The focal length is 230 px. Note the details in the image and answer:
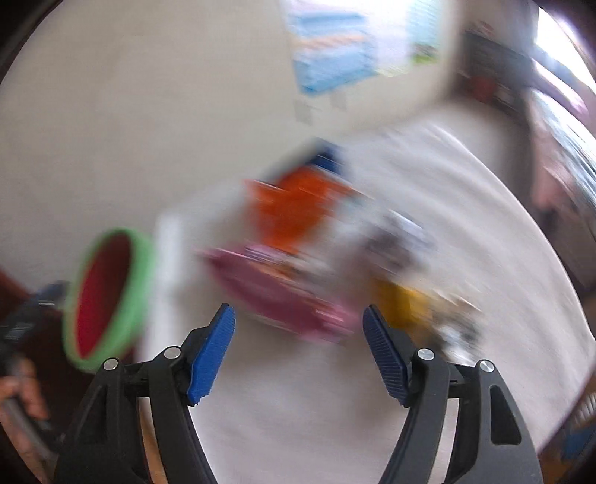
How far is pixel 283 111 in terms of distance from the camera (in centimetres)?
59.6

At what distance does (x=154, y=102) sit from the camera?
346 millimetres

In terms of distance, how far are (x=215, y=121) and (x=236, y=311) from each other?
0.49 metres

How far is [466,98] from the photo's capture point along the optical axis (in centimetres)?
132.3

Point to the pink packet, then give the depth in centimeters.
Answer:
(276, 294), 17.9 centimeters

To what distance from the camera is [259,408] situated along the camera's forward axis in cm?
16.9

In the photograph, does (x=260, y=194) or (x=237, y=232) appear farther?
(x=237, y=232)

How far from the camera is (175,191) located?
1.736 ft

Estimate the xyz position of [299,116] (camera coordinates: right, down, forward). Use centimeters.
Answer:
(0.2, -43.5, 64.7)

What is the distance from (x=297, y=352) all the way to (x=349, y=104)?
0.89 m

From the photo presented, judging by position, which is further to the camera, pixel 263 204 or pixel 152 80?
pixel 152 80

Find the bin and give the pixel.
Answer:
(108, 298)

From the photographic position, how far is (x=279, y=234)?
0.785 feet

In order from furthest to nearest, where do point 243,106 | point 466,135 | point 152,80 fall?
1. point 466,135
2. point 243,106
3. point 152,80

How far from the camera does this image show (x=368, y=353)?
18.0cm

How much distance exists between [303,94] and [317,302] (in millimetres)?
684

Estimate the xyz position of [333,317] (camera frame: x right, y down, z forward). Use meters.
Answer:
(0.025, 0.046, 0.155)

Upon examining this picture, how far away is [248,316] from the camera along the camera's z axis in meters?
0.22

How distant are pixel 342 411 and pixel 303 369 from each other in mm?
52
